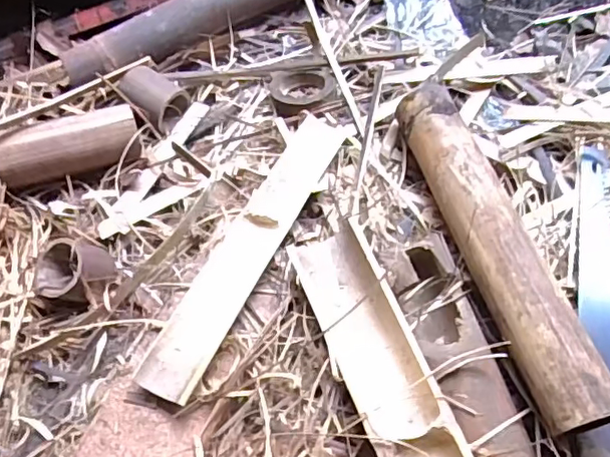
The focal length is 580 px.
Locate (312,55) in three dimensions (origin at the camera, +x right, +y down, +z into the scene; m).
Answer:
(0.011, -0.258, 0.865)

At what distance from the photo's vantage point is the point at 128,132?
0.77 m

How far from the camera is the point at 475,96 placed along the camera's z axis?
0.81 meters

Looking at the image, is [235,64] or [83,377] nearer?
[83,377]

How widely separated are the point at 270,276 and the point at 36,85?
0.52 metres

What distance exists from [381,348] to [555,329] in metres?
0.17

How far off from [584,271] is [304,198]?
1.097 feet

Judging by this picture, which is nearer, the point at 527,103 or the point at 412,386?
the point at 412,386

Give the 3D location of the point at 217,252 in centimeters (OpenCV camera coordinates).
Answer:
(-10.1, 2.7, 67.0)

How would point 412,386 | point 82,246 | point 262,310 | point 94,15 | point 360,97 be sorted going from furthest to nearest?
point 94,15 > point 360,97 > point 82,246 > point 262,310 > point 412,386

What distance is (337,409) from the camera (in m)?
0.58

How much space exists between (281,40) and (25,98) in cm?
40.0

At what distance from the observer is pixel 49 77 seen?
0.92 m

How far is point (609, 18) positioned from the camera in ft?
2.94

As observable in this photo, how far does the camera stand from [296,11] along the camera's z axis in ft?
2.98

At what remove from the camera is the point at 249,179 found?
0.77 meters

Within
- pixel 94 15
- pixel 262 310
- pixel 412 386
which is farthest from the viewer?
pixel 94 15

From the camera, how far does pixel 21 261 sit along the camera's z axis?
0.75 meters

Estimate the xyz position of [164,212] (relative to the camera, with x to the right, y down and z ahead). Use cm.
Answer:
(-18.5, -2.0, 77.0)

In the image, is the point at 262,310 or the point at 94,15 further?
the point at 94,15

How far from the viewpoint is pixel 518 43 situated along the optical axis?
2.891 ft

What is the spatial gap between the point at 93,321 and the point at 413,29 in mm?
626

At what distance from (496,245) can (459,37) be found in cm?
35.4
